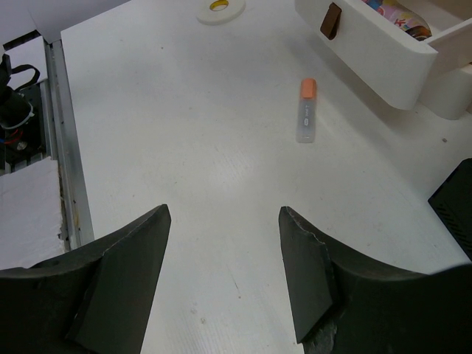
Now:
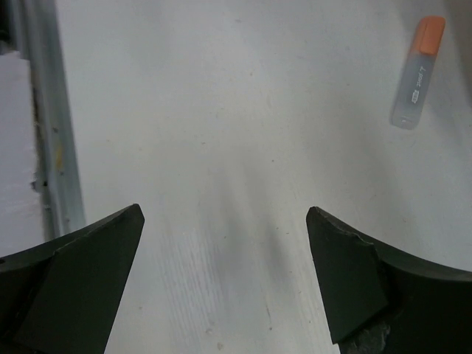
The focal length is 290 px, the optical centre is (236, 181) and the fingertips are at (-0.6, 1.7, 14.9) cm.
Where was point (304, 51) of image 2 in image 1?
[235, 115]
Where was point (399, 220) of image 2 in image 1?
[317, 199]
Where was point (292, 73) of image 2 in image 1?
[229, 128]
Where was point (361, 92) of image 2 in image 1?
[274, 128]
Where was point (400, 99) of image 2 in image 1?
[298, 126]
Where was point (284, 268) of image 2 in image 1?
[243, 250]
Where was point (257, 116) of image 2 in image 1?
[209, 158]
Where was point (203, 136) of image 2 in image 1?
[175, 178]
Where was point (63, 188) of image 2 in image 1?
[80, 238]
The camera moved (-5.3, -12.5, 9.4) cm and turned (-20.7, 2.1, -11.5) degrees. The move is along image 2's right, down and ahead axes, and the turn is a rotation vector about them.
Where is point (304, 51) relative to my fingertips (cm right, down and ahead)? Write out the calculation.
Match in image 1: (235, 115)
Lens distortion: small
Without the rotation = (235, 115) rotated by (20.7, -2.1, 11.5) degrees = (250, -10)
Disparity in y = -10 − 51 = -61 px
Pixels from centre = -10 − 181 = -191 px
Depth = (focal length × move down − pixels from centre × move ahead) / disparity = (290 × (-12.5) − (-191) × 9.4) / (-61) = (-3625 − (-1795.4)) / (-61) = -1829.6 / (-61) = 30.0 cm
Right of the camera = (x − centre x) × depth / focal length = (304 − 236) × 30.0 / 290 = 7.0 cm
Down from the camera = (y − centre y) × depth / focal length = (51 − 181) × 30.0 / 290 = -13.4 cm
Offset = (right, down, depth) − fingertips = (7.0, -13.4, 30.0) − (-0.6, 1.7, 14.9) = (7.6, -15.1, 15.1) cm
Between the fingers? no
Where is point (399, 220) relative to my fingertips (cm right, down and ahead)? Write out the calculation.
Match in image 1: (317, 199)
Lens distortion: small
Without the rotation = (317, 199) rotated by (20.7, -2.1, 11.5) degrees = (314, 108)
Disparity in y = 108 − 220 = -112 px
Pixels from centre = 108 − 181 = -73 px
Depth = (focal length × move down − pixels from centre × move ahead) / disparity = (290 × (-12.5) − (-73) × 9.4) / (-112) = (-3625 − (-686.2)) / (-112) = -2938.8 / (-112) = 26.2 cm
Right of the camera ≈ 14.9 cm
Down from the camera ≈ 3.6 cm
Offset = (right, down, depth) − fingertips = (14.9, 3.6, 26.2) − (-0.6, 1.7, 14.9) = (15.5, 1.9, 11.3) cm
Between the fingers? no
